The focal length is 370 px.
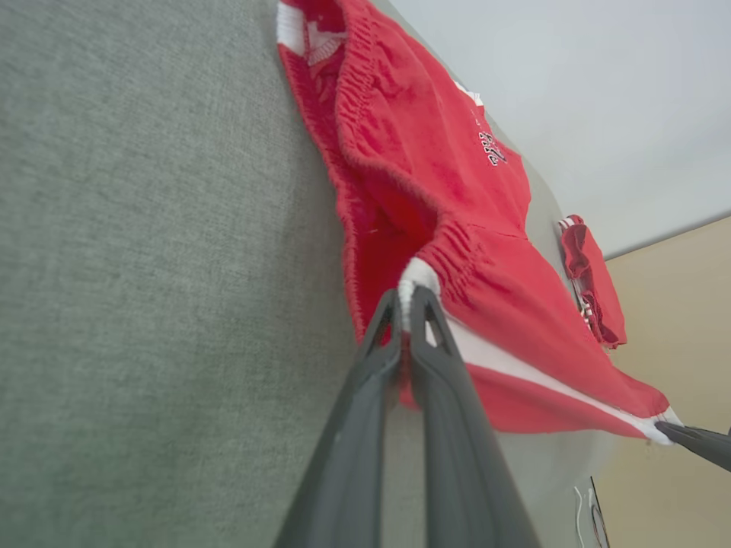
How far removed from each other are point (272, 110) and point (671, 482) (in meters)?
1.419

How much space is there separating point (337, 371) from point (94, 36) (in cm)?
14.6

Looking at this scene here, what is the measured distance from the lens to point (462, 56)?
622mm

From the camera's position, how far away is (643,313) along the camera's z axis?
1.209m

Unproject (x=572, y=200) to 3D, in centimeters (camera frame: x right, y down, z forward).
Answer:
(59.1, -21.2, 99.5)

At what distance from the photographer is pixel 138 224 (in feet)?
0.395

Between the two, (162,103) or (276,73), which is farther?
(276,73)

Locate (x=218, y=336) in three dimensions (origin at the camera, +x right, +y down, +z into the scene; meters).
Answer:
(-0.050, 0.021, 0.129)

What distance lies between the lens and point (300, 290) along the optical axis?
156 millimetres

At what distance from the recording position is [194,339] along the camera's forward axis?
0.124 metres

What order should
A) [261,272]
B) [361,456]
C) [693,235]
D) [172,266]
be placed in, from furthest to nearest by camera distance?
[693,235], [261,272], [172,266], [361,456]

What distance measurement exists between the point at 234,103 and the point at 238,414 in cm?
12.3

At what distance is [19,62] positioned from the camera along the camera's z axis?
109 mm

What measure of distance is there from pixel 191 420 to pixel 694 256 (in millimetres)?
1561

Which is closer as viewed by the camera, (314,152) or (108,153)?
(108,153)

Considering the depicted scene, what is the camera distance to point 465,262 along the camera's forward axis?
14.7 cm

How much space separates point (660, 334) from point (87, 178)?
5.069 feet

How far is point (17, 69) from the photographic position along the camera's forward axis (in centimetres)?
10.8

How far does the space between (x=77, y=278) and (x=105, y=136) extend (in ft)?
0.150

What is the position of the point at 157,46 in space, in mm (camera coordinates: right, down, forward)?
(-75, -83, 140)

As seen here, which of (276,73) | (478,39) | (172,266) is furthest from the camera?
(478,39)

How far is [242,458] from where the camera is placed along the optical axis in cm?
12.6

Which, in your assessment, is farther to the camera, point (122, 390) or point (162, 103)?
point (162, 103)
